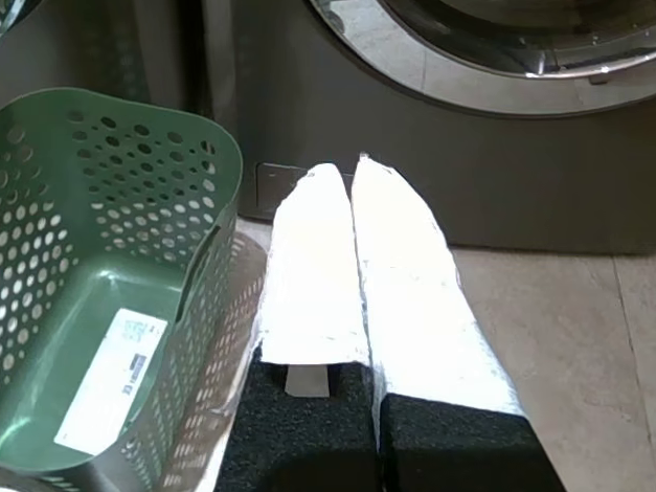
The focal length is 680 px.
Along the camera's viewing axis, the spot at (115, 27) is 0.744 metres out.
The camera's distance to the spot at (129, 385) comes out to 0.877 metres.
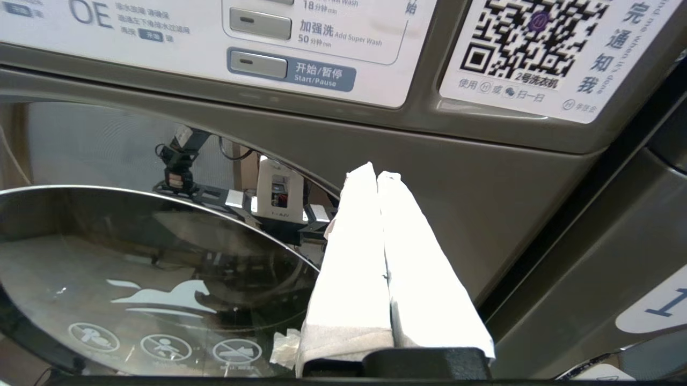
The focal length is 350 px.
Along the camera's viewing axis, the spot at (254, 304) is 0.371 metres out.
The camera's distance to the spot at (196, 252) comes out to 0.322 metres.
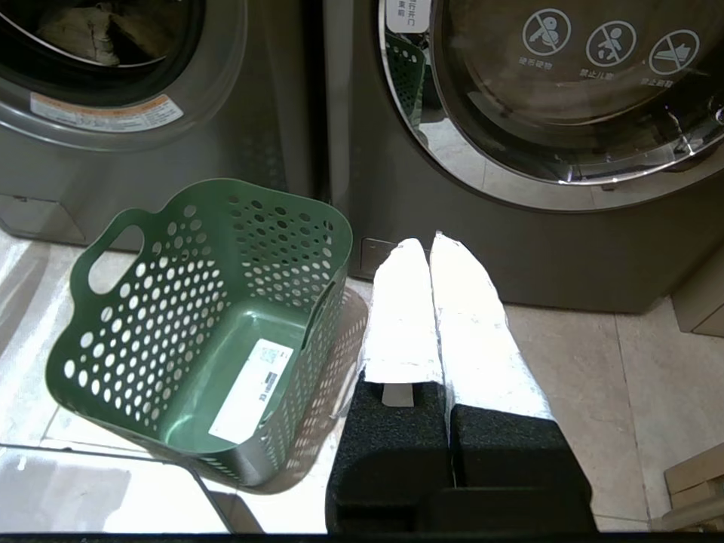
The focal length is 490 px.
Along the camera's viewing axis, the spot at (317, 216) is 0.762 metres out.
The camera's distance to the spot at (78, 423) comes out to 0.879 metres.
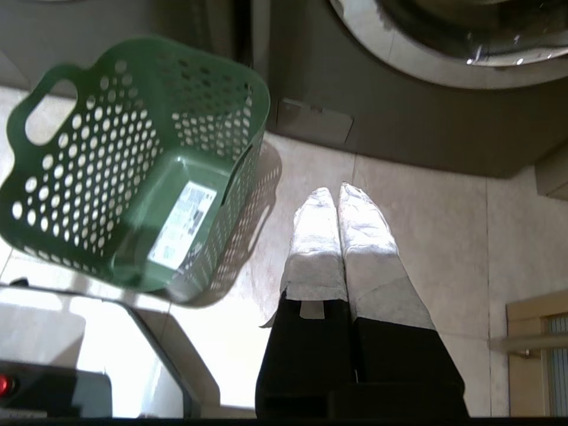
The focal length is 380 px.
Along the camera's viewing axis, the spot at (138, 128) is 0.764 metres out.
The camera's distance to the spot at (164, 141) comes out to 0.853 metres.
